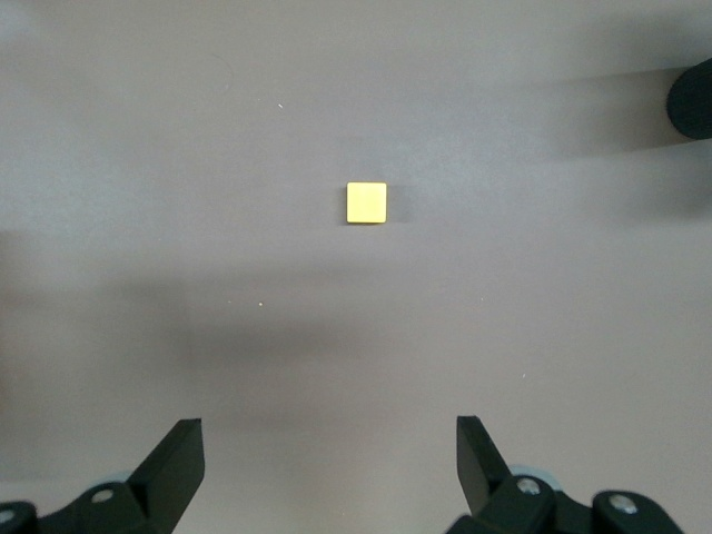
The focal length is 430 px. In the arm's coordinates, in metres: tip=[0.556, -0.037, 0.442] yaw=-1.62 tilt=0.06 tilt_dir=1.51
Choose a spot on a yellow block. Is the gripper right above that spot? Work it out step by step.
Yellow block: pixel (364, 195)
Spot straight below the gripper: (366, 274)
Gap right in the picture ~ 0.000 m
Gap up in the picture ~ 0.107 m
Picture right, in the arm's axes = (cos(yaw), sin(yaw)) = (cos(-1.62), sin(-1.62)) = (-0.049, -0.999)
Picture up, in the arm's axes = (-sin(yaw), cos(yaw)) = (0.999, -0.049)
Move = gap right * picture right + gap up * picture up = 0.000 * (-0.049, -0.999) + 0.107 * (0.999, -0.049) = (0.107, -0.005) m
Target = tip + move = (0.556, -0.037) + (0.107, -0.005) = (0.663, -0.042) m
Distance to move = sqrt(0.107**2 + (-0.005)**2) = 0.107 m
Lined up (within 0.02 m)? 0.107 >= 0.02, so no
